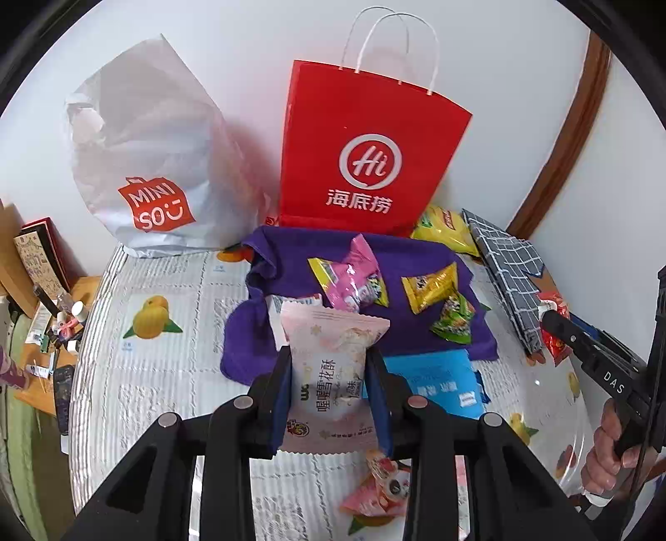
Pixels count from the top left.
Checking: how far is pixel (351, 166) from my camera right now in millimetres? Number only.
312

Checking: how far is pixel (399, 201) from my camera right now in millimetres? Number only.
361

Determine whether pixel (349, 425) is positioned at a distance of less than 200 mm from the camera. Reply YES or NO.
YES

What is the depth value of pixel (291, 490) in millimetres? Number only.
196

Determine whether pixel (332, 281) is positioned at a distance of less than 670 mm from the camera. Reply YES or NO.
YES

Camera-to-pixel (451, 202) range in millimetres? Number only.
540

